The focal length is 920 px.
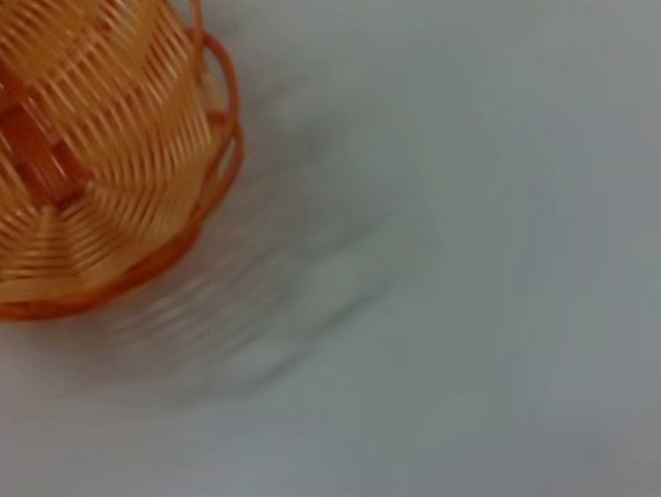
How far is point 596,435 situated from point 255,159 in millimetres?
137

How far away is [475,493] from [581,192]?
10.4 cm

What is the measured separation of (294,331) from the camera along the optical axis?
274mm

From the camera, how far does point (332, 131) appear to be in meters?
0.309

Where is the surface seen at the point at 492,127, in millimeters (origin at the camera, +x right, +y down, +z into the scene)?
(54, -40, 309)

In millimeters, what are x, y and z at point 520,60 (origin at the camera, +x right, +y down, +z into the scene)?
(66, -65, 323)

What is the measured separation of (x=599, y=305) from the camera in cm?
27.6

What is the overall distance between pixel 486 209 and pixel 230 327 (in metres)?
0.089

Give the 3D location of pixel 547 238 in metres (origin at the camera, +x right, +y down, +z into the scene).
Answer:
(0.067, -0.003, 0.288)

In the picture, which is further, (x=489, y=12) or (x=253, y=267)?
(x=489, y=12)

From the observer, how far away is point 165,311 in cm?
27.8

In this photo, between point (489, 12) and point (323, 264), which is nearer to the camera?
point (323, 264)

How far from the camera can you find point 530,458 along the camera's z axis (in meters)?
0.254

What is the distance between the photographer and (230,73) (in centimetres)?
32.2

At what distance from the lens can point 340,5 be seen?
0.337 meters

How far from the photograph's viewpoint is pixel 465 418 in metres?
0.260

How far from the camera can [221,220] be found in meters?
0.293

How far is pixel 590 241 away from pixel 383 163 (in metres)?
0.070

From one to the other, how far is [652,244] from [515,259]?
0.139 feet

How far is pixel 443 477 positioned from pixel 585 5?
18.2cm
